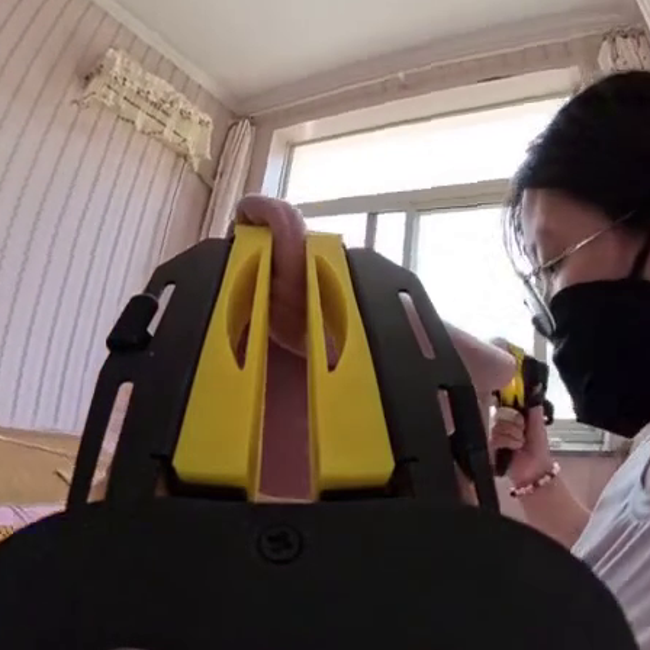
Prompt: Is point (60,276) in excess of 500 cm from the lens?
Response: no

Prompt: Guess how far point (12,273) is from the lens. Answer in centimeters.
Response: 217.4 cm

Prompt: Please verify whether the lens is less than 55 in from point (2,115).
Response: no

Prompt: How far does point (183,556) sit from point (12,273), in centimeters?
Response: 292.9 cm

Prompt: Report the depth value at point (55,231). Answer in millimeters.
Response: 2354 mm

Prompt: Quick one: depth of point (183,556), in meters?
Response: 0.053 m

